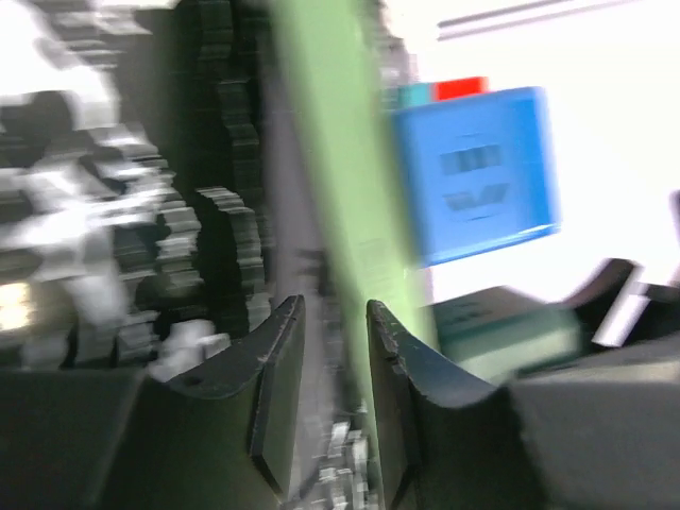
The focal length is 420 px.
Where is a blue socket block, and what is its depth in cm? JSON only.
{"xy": [475, 158], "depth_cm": 15.3}
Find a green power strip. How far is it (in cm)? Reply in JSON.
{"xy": [329, 66], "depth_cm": 13.7}
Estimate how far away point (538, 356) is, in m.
0.169
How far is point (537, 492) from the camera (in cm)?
3.1
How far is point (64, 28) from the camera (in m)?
0.091
